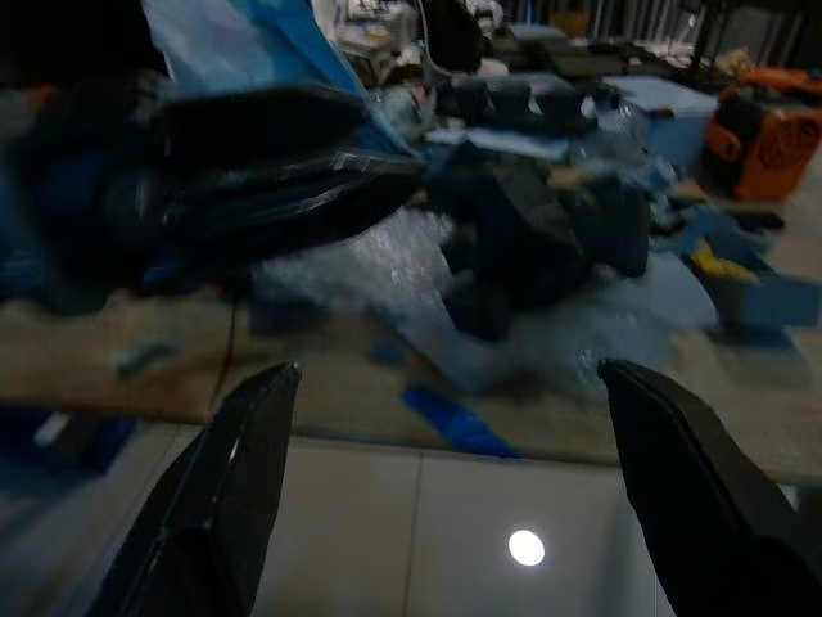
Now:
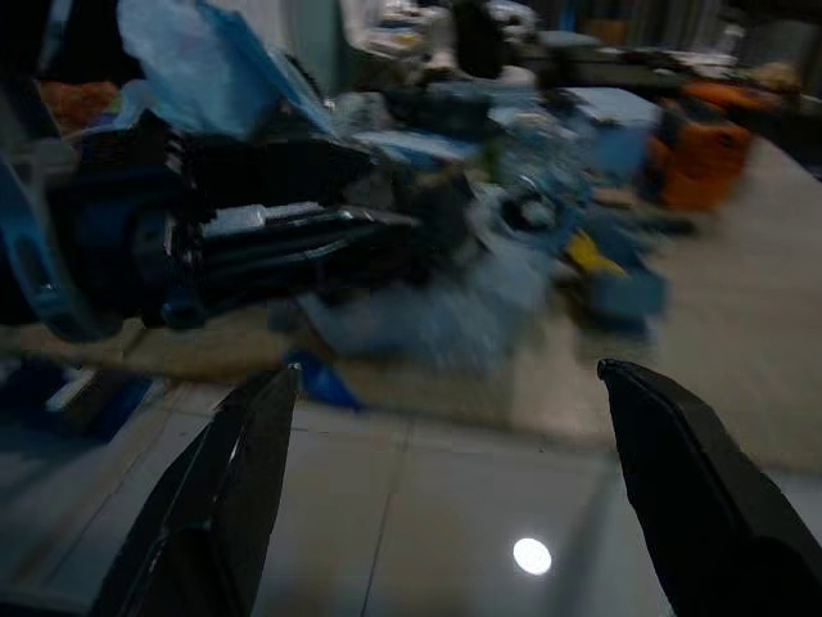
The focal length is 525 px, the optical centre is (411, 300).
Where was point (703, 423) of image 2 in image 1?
on the gripper
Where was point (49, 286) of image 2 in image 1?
moved
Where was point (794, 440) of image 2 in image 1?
out of view
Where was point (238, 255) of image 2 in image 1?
moved
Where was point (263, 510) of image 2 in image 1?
on the gripper
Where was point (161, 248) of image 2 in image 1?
moved
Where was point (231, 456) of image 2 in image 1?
on the gripper
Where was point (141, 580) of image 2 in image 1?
on the gripper
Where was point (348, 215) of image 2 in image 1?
moved
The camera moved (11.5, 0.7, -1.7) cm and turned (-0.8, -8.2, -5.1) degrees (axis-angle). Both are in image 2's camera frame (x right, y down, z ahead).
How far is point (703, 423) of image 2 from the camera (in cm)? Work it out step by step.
Match in image 1: it moves with the camera, so can't triangulate
Estimated depth ≈ 8.0 cm
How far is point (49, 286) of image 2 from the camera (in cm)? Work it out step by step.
Match in image 1: it moved, so can't triangulate
Estimated depth ≈ 15.4 cm
